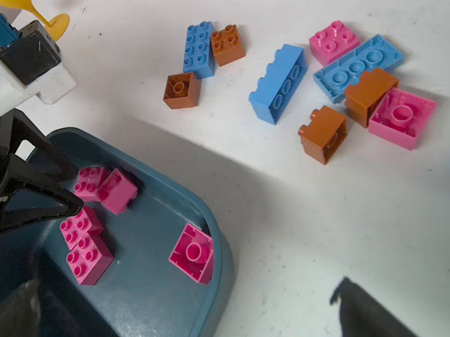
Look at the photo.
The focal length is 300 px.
Which side of the dark teal plastic tray at (126,330) are the jaws on in the picture, left or right?
Answer: right
Horizontally in the photo, is the path from the long blue brick at (285,71) to the brown square four-stud plastic brick at (183,84) to the right or to the left?
Answer: left
in the photo, does the dark teal plastic tray at (126,330) have to go down or up to get to the brown square four-stud plastic brick at (183,84)?
Answer: up
Which way does the long blue brick at (285,71) have to go in the picture to reach the dark teal plastic tray at (126,330)? Up or down?
Answer: down
